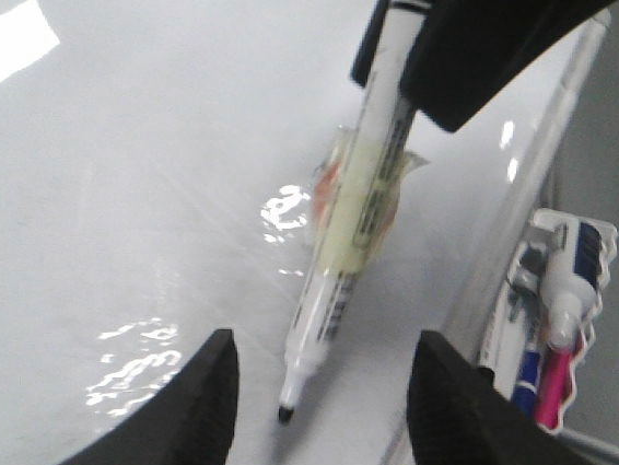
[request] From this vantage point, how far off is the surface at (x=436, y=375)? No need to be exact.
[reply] Roughly 96 mm from the viewpoint.
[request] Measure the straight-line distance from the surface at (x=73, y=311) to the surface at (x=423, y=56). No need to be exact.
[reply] Looks like 144 mm.
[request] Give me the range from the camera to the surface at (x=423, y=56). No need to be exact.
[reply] It's about 134 mm away.
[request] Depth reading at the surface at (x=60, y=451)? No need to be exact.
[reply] Estimated at 178 mm.
